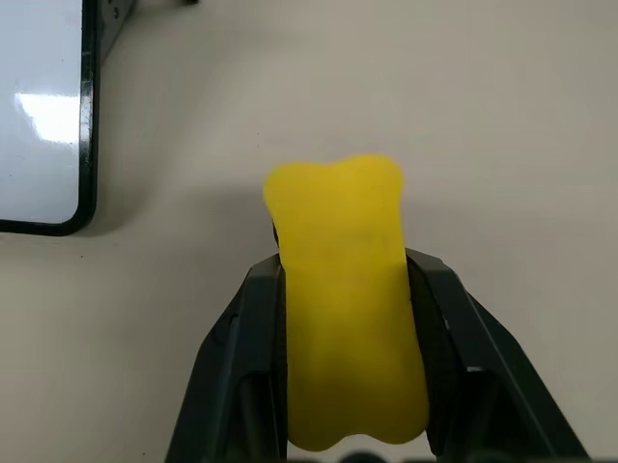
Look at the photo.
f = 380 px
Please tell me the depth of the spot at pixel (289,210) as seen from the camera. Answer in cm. 9.4 cm.
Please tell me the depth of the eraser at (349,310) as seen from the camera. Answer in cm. 8.1 cm.
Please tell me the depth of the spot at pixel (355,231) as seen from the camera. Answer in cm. 9.1 cm.
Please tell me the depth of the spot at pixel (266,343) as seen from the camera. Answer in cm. 6.3 cm.
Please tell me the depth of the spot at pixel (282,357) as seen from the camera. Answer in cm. 6.7 cm.
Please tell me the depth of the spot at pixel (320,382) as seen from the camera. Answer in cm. 7.6 cm.
